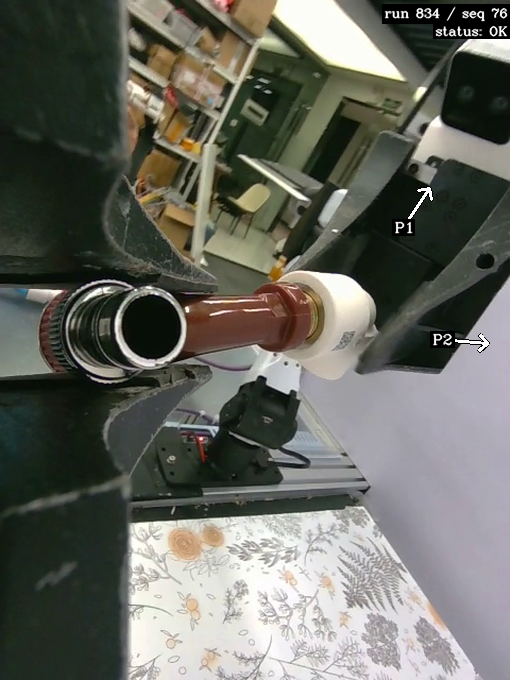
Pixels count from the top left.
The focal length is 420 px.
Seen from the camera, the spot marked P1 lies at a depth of 8.9 in.
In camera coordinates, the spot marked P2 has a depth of 25.4 in.
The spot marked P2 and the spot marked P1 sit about 19.9 in from each other.
